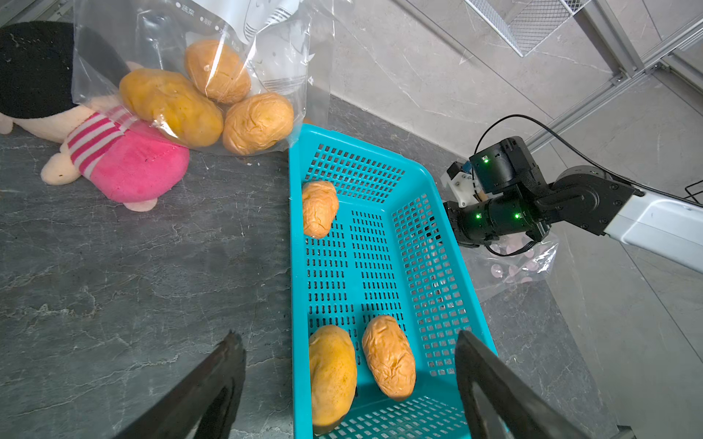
To tow the plush doll toward the nearer side edge of the picture, do you pull it left? Return JSON.
=> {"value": "yes"}
If this photo were printed on thin paper and viewed from the printed side, on which side would the plush doll be: right or left? Return JSON.
=> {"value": "left"}
